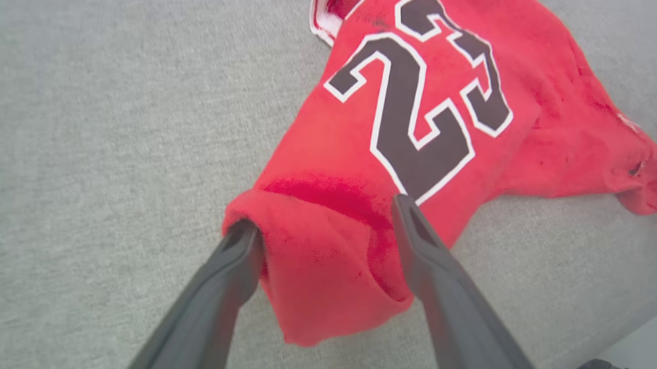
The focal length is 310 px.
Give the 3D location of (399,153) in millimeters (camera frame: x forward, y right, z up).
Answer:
(132, 30, 13)

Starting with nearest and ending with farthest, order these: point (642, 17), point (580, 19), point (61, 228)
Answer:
point (61, 228), point (580, 19), point (642, 17)

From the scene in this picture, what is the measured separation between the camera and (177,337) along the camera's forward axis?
6.1cm

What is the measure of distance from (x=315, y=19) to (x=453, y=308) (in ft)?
0.74

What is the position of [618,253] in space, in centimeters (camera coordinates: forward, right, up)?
(19.3, 19.6, -4.7)

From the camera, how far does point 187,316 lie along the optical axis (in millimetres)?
65

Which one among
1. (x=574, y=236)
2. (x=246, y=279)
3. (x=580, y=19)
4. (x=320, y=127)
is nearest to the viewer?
(x=246, y=279)

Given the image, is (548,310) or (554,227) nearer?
(548,310)

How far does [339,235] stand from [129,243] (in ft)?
0.37

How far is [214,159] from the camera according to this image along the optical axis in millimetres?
180

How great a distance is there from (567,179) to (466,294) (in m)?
0.18

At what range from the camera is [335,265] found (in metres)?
0.11

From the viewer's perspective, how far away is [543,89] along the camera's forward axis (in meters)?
0.20

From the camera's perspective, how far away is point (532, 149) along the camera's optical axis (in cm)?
18.9

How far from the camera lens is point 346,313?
0.13 meters

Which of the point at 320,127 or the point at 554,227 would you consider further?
the point at 554,227

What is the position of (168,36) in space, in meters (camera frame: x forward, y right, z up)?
(0.217, -0.111, 0.103)

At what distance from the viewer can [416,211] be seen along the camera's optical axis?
0.307 feet

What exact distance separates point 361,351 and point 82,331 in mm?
131

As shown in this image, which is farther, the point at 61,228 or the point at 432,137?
the point at 61,228

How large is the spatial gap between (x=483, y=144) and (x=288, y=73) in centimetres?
13.5

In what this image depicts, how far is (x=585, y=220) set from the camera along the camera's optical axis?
0.20m

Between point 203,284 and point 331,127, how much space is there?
0.274ft
